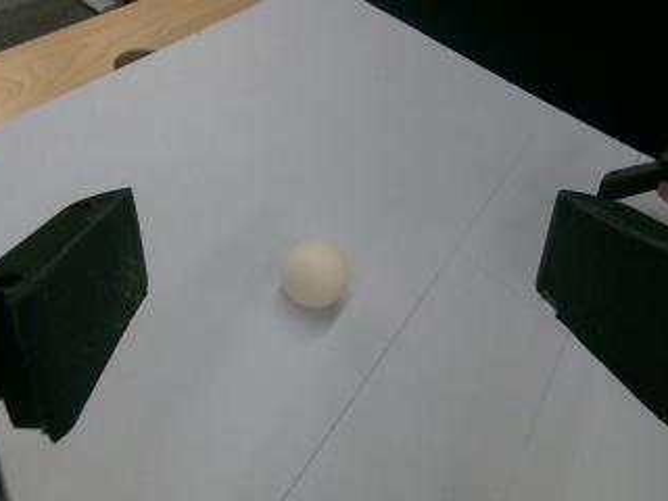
What distance separates the ball near (314, 274) from the camera? Use inches.
Approx. 9.9 inches
What's the depth to point (447, 456)? Use inches.
Approx. 9.7 inches
Please tell me the depth of point (293, 347) as seen from the camera. Use inches.
Approx. 10.2 inches
Could you check if point (547, 170) is closer to the camera than 7 inches?
Nope
What's the distance from my viewpoint to point (362, 78)? Use inches.
Approx. 16.9 inches
camera to point (587, 207) distance pls
Use inches.
Approx. 3.4 inches
